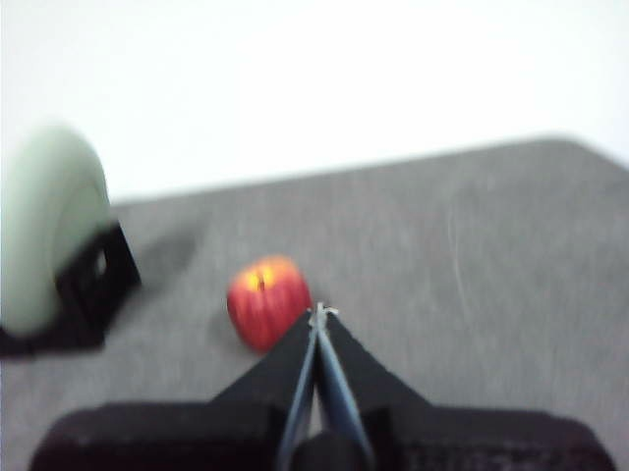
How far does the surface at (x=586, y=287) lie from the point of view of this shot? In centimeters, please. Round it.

about 40 cm

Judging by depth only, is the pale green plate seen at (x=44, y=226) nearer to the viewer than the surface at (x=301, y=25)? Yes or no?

yes

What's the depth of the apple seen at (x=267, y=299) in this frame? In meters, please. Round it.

about 0.37 m

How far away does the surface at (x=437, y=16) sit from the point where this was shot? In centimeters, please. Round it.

about 68 cm

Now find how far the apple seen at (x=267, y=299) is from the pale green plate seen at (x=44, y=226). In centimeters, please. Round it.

about 20 cm

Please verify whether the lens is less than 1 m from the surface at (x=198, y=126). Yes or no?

yes

